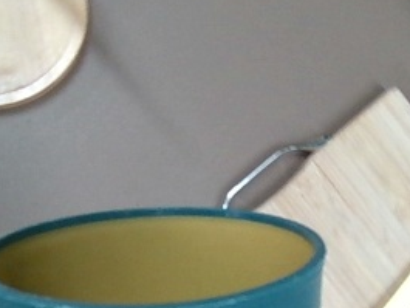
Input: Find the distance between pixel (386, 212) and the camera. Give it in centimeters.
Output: Its depth is about 42.9 centimeters.
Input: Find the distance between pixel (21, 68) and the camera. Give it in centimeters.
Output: Its depth is about 41.6 centimeters.
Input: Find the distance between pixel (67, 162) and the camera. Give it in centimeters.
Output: Its depth is about 41.9 centimeters.
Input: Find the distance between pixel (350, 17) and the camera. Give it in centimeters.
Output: Its depth is about 46.7 centimeters.
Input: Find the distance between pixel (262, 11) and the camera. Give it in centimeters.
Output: Its depth is about 45.8 centimeters.
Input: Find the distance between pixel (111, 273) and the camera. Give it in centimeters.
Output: Its depth is about 16.0 centimeters.
